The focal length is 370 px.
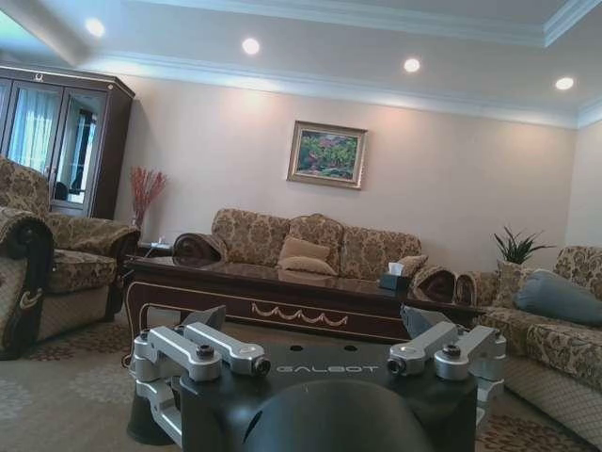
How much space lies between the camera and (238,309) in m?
1.751

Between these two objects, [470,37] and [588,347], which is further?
[470,37]

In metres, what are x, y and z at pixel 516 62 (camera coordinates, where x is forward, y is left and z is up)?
(3.218, -1.946, 1.460)

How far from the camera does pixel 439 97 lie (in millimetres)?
3950

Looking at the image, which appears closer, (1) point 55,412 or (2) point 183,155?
(1) point 55,412

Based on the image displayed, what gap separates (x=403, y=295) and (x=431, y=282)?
122.0 centimetres

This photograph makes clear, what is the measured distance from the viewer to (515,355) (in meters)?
2.027

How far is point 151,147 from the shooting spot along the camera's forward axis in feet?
13.157

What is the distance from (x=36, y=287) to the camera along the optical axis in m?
1.709

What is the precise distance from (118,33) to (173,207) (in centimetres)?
180.6

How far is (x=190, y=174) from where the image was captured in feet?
13.063

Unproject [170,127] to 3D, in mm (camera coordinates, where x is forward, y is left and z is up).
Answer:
(4020, 1374, 1100)

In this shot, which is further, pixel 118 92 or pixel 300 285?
pixel 118 92

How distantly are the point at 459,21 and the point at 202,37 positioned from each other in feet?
7.520

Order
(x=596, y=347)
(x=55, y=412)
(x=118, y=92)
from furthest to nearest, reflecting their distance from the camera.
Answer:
(x=118, y=92) > (x=596, y=347) > (x=55, y=412)

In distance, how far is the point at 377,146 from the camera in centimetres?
394.5

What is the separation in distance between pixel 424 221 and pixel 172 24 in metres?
3.123

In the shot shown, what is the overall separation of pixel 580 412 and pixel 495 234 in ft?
8.328

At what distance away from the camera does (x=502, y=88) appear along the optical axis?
3693mm

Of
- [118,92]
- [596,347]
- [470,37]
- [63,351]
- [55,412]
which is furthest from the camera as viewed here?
[118,92]

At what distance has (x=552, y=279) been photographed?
7.045 ft

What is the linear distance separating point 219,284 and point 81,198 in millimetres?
2680

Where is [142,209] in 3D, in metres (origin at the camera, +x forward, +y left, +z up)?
(3.808, 1.594, 0.192)
